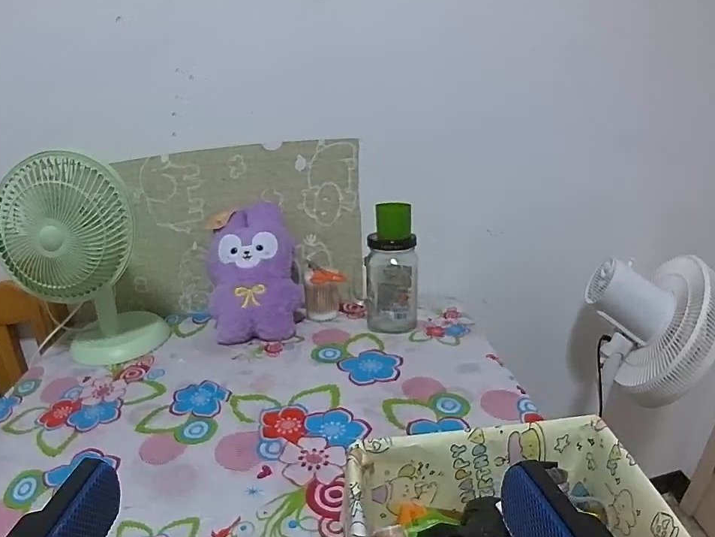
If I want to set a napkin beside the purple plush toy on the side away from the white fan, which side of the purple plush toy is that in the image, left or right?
left
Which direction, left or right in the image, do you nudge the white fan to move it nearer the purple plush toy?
left
